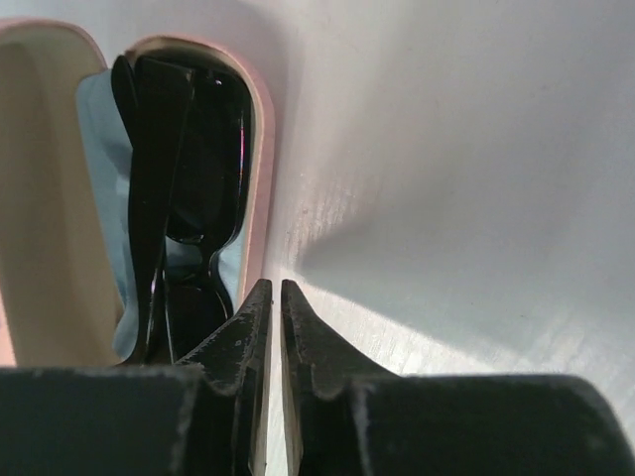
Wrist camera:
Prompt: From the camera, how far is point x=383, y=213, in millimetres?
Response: 133 millimetres.

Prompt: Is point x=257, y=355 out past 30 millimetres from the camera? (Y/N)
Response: Y.

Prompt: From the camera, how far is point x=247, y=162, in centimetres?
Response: 13.8 centimetres.

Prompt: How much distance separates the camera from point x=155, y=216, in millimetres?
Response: 133 millimetres.

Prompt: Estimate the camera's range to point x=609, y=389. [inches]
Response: 4.7 inches.

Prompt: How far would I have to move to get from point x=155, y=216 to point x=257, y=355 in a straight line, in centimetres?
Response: 7.0 centimetres.

